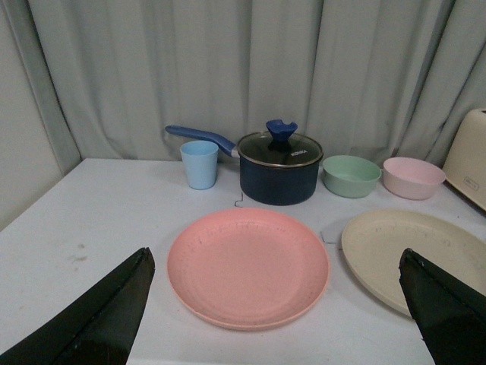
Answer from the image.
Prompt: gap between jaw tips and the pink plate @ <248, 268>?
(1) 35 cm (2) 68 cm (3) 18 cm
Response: 1

